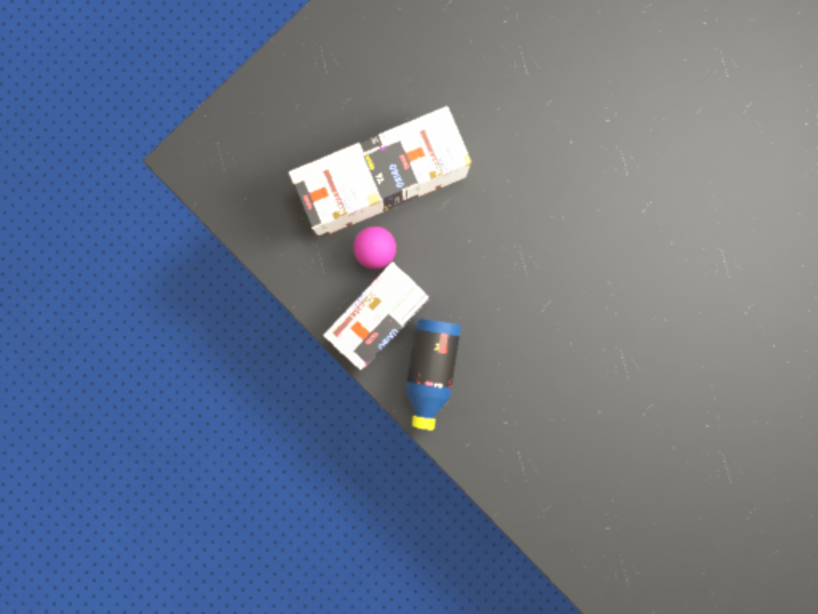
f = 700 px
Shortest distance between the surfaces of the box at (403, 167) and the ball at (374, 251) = 1.8 centimeters
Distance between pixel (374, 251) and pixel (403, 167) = 11.9 centimeters
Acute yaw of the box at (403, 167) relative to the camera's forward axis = 63°
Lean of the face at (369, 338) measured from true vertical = 90°
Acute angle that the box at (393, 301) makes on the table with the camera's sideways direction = 47°
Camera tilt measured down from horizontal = 88°
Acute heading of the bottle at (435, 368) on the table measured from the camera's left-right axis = 81°
